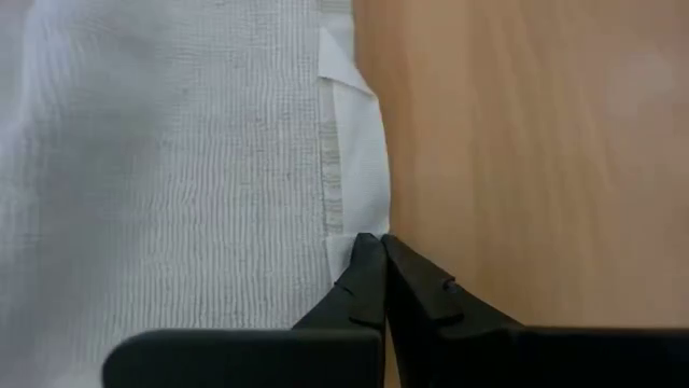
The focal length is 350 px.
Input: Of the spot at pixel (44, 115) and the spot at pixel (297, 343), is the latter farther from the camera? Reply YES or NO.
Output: NO
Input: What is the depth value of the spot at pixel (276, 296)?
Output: roughly 108 millimeters
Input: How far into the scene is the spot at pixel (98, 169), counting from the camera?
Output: roughly 110 millimeters
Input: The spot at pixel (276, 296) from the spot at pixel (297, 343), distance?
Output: roughly 76 millimeters
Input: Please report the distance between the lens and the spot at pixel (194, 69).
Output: roughly 118 millimeters
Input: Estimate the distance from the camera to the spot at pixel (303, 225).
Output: roughly 111 millimeters
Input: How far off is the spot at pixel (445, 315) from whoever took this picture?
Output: roughly 60 millimeters
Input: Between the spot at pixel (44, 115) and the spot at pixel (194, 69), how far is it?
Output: roughly 46 millimeters
